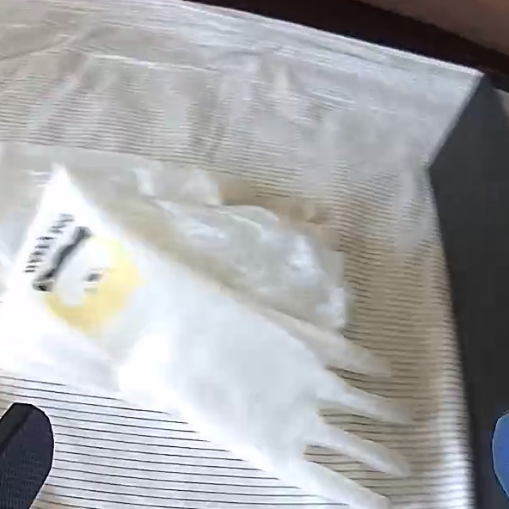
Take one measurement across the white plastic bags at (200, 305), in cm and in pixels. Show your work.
True size ≈ 12.7 cm
Endpoints: (158, 411), (241, 203)
Size in the image = √((241 - 158)² + (411 - 203)²) = 224 px
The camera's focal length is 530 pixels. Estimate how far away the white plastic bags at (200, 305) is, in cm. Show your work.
Distance = focal length · true size / size in the image = 530 · 12.7 / 224 = 30.0 cm
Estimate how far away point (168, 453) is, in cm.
27.0
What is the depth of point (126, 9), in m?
0.50
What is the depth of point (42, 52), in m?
0.44
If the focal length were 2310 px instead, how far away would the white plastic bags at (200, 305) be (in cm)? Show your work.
Distance = focal length · true size / size in the image = 2310 · 12.7 / 224 = 131.0 cm
